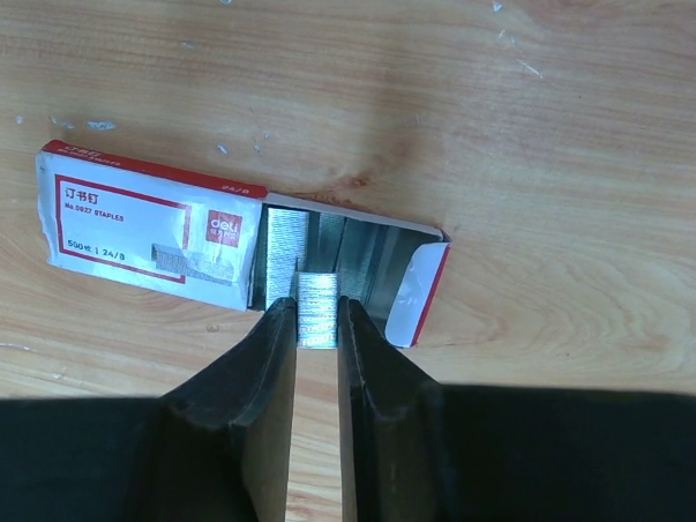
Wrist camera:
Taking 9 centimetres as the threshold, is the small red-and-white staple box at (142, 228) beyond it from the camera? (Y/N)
Y
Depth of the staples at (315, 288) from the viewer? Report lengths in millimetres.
It's about 147 millimetres away.
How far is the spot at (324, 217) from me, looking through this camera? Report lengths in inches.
Close to 5.7 inches.
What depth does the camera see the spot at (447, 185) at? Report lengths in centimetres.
I'd estimate 14.5 centimetres.
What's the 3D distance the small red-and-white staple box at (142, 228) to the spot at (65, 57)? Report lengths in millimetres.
Roughly 54 millimetres in a straight line.
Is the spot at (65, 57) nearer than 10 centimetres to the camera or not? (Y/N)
N
